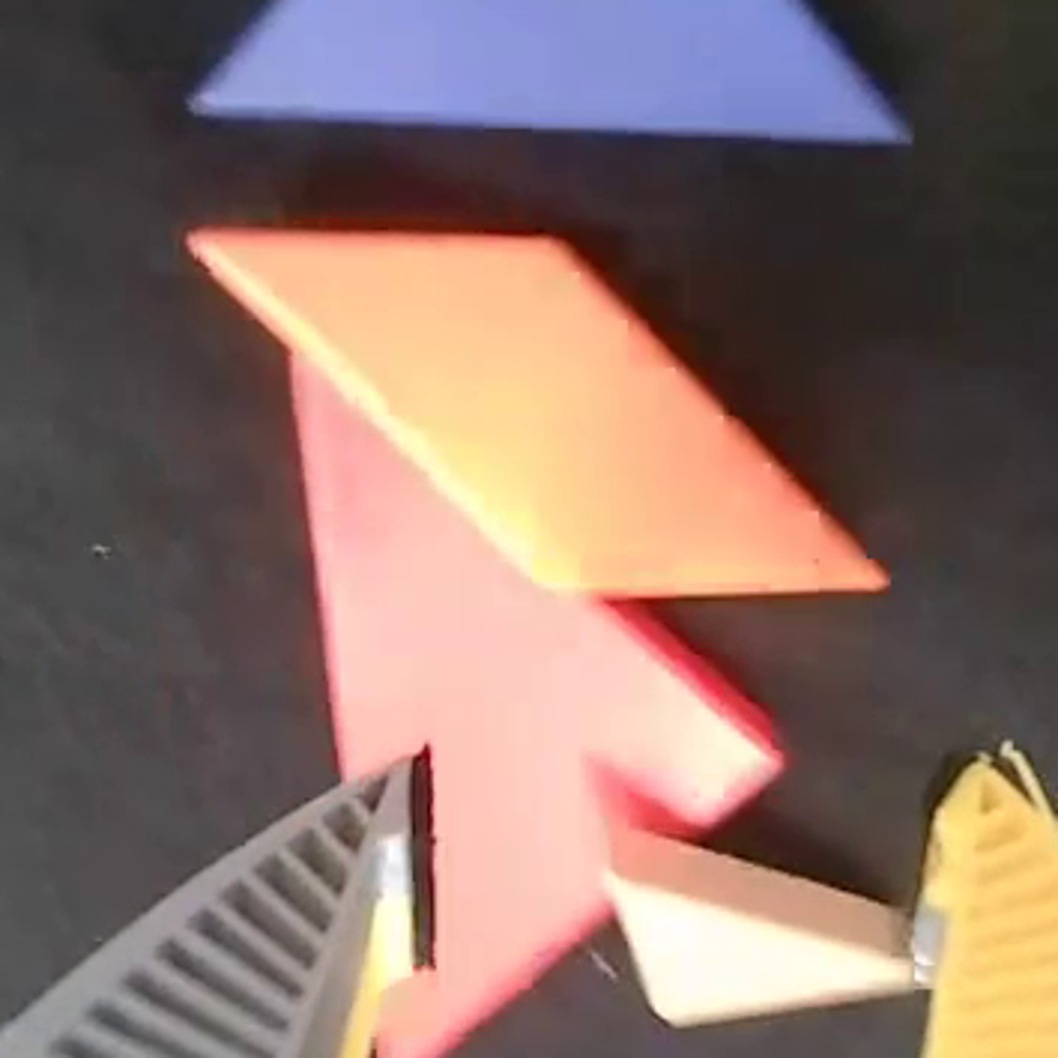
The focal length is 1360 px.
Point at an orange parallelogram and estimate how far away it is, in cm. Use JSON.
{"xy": [533, 413], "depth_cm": 12.9}
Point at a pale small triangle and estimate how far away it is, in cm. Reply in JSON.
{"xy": [757, 936], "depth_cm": 15.1}
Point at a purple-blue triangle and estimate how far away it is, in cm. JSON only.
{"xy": [551, 13], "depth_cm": 12.5}
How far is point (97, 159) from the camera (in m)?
0.14
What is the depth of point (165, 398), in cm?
14.4
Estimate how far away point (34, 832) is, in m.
0.17
